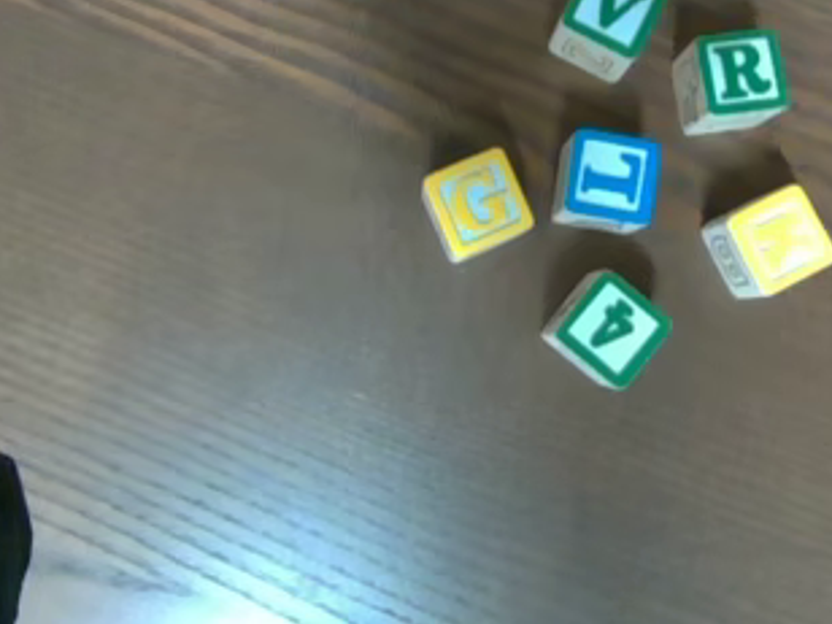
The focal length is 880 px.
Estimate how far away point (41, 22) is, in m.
0.335
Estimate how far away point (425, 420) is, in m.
0.318
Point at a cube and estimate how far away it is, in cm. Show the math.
Pixel: (606, 330)
Opposite edges: (567, 297), (647, 361)
Size in pixels = √((647 - 567)² + (361 - 297)²) = 102 px
Actual size ≈ 3.4 cm
Depth = focal length × actual size / size in pixels = 880 × 3.4 / 102 = 29.3 cm
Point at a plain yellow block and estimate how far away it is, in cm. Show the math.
Pixel: (474, 198)
Opposite edges: (433, 224), (517, 187)
Size in pixels = √((517 - 433)² + (224 - 187)²) = 92 px
Actual size ≈ 3.1 cm
Depth = focal length × actual size / size in pixels = 880 × 3.1 / 92 = 29.7 cm
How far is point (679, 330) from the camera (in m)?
0.326
